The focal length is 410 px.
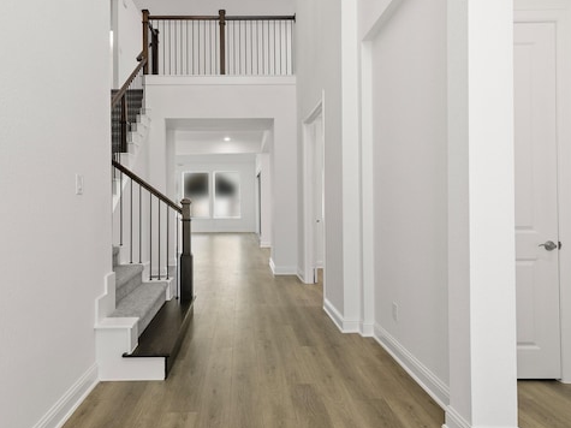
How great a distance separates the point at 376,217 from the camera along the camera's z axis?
3417 millimetres

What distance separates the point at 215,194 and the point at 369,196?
41.1ft

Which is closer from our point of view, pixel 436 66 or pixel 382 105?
pixel 436 66

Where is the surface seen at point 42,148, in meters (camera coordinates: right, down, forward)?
(-1.14, -0.31, 1.84)

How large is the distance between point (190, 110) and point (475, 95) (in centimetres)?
523

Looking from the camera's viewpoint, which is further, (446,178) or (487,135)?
(446,178)

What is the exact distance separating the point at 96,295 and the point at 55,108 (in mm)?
1205

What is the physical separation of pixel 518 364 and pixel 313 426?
142cm

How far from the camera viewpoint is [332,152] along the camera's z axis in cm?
399

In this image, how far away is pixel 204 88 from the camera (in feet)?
21.0

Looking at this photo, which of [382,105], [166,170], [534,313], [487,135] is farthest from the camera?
[166,170]

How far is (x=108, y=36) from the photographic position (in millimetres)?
2829

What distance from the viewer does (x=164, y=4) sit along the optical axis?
8532 mm

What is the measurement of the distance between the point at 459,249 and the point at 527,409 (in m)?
1.08

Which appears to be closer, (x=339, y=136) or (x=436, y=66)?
(x=436, y=66)

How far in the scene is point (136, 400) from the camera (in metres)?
2.28

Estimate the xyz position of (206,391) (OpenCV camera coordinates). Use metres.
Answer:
(-0.47, 1.05, 2.42)

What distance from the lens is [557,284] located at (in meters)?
2.68

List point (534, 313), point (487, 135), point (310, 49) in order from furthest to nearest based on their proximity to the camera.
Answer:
point (310, 49) → point (534, 313) → point (487, 135)

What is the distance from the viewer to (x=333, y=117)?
155 inches

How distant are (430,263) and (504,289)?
602mm

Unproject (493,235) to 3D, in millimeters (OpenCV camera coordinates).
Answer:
(887, 90, 1875)

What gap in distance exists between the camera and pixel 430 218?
2469mm
